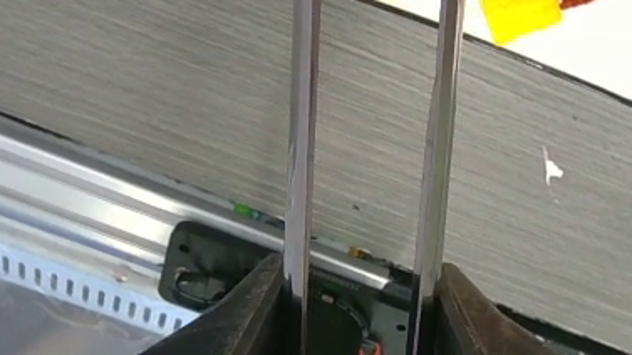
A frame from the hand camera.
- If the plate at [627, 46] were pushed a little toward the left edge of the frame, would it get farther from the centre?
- no
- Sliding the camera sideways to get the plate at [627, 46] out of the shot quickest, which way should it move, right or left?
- left
